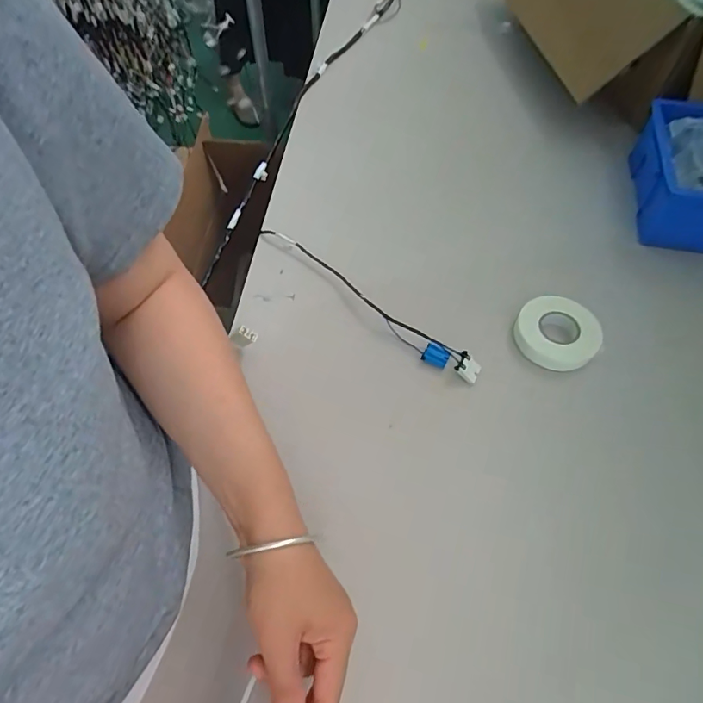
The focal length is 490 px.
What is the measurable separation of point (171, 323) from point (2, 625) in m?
0.211

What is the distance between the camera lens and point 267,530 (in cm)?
32.6

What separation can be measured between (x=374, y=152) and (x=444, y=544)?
963 mm

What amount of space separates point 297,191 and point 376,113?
36.1 cm

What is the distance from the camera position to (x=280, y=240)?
606 mm

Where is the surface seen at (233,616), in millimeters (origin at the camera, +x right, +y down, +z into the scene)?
(-117, 261, 479)

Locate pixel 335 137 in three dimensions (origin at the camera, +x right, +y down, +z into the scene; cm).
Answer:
(-3.9, -52.9, 120.2)

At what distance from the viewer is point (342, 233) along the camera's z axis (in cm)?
139.2

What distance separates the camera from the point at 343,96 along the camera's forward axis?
1087 mm

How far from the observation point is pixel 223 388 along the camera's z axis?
1.147 ft

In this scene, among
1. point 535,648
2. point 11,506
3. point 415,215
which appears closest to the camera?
point 11,506

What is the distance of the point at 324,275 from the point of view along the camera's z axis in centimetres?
58.0

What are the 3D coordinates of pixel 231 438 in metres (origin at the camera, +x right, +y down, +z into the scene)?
(-0.084, 0.061, 0.340)

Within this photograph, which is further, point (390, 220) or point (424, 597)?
point (390, 220)

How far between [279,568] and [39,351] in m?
0.204

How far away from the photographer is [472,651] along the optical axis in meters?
0.491

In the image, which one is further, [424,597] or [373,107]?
[373,107]

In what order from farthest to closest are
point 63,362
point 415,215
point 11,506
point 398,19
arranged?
point 415,215
point 398,19
point 63,362
point 11,506

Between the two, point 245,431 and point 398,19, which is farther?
point 398,19

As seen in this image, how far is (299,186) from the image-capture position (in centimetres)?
135.8

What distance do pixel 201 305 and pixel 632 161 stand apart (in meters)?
0.612

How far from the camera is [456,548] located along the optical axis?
509mm

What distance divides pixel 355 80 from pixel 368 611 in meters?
1.002
